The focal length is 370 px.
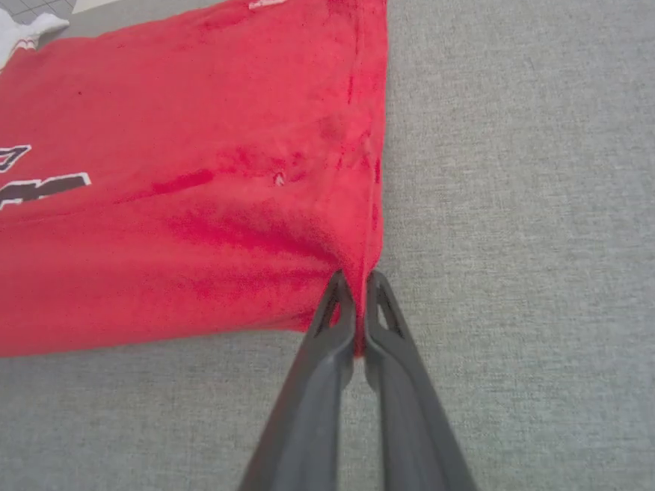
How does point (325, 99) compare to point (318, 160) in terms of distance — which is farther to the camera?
point (325, 99)

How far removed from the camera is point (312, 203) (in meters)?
0.144

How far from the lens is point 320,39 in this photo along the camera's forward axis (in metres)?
0.208

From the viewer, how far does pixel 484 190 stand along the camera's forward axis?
159mm

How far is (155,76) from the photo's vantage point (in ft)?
0.759

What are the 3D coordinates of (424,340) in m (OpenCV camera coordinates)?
(0.039, 0.038, 0.145)

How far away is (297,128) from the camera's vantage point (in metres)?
0.180

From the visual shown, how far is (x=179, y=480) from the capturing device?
0.153 m

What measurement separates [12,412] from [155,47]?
224 mm

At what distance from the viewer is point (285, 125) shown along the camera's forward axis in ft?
0.604

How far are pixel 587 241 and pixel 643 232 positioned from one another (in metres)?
0.022

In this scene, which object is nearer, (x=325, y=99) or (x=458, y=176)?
(x=458, y=176)

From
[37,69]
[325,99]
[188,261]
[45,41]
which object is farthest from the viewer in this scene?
[45,41]

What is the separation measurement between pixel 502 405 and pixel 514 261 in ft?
0.182

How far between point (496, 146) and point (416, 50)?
74mm

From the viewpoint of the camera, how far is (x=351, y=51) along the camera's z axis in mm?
198

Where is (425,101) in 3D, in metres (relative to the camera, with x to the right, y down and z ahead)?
(0.049, -0.072, 0.183)

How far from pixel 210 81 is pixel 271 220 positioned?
0.382 feet

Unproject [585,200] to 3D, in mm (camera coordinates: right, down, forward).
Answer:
(107, -19, 148)

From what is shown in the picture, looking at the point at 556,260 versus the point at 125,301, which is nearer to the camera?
the point at 556,260

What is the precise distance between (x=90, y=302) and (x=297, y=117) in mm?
131

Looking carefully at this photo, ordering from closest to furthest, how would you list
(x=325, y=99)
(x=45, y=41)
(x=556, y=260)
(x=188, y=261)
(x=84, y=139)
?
(x=556, y=260), (x=188, y=261), (x=325, y=99), (x=84, y=139), (x=45, y=41)

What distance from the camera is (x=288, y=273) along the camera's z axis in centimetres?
14.8
